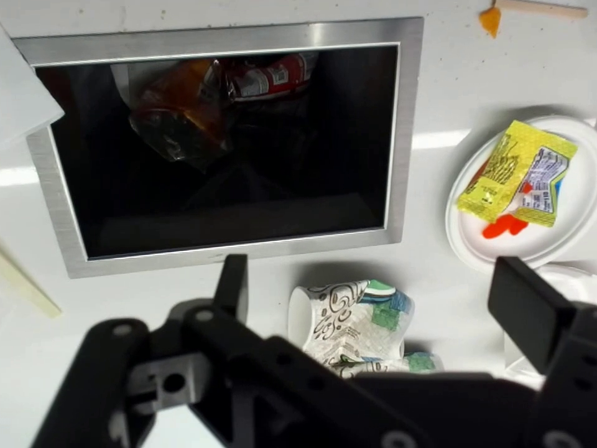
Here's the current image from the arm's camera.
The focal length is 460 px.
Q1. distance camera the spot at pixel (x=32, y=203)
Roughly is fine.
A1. about 0.34 m

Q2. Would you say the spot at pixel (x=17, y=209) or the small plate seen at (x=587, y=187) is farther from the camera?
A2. the small plate seen at (x=587, y=187)

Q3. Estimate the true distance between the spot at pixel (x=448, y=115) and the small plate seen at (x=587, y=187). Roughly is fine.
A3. about 0.15 m

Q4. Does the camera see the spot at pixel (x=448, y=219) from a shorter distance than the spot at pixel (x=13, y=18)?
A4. no

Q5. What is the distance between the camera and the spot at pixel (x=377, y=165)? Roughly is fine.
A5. about 0.38 m

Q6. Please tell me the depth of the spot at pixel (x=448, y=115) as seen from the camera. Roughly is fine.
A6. about 0.37 m

